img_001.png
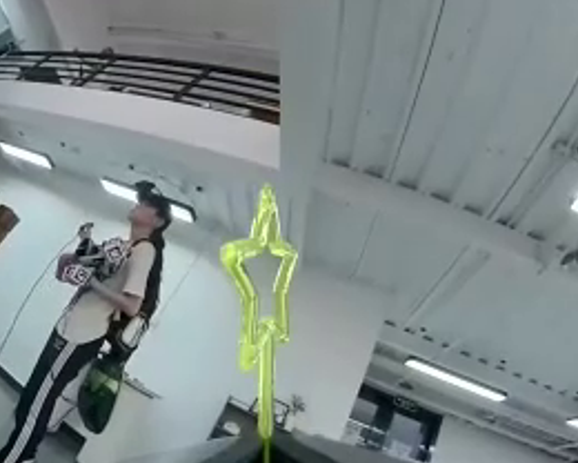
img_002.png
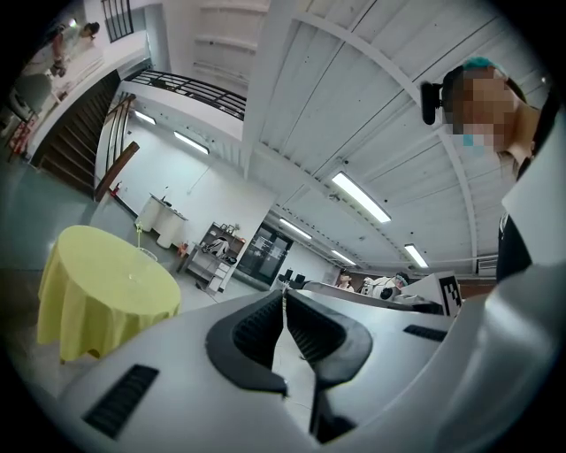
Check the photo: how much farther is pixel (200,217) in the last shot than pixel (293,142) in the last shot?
Looks like 0.86 m.

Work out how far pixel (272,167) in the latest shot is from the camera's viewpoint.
About 2.65 m from the camera.

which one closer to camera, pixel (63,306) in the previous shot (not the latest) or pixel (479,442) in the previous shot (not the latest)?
Closer: pixel (63,306) in the previous shot (not the latest)

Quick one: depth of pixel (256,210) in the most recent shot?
About 3.22 m.

